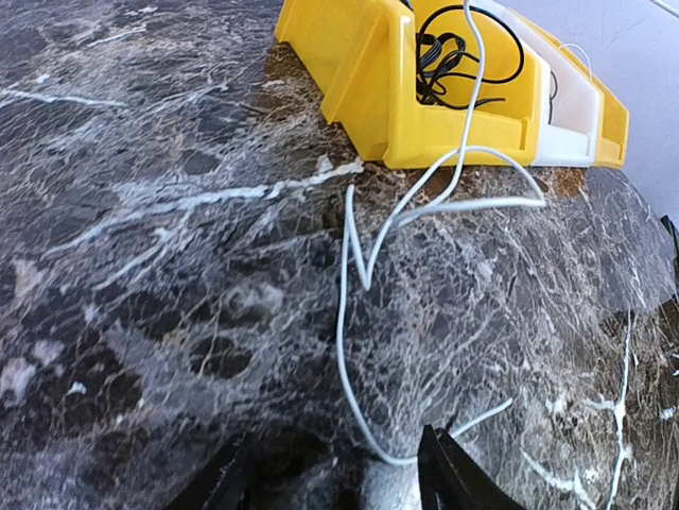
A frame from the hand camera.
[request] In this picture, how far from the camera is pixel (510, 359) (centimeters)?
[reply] approximately 14.9 cm
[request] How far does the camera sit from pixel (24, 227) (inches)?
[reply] approximately 4.0 in
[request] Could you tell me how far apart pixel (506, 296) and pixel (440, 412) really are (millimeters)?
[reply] approximately 75 mm
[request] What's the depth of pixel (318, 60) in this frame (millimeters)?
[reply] approximately 197 mm
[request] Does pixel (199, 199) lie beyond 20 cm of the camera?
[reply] no
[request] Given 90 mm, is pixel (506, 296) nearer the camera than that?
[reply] no
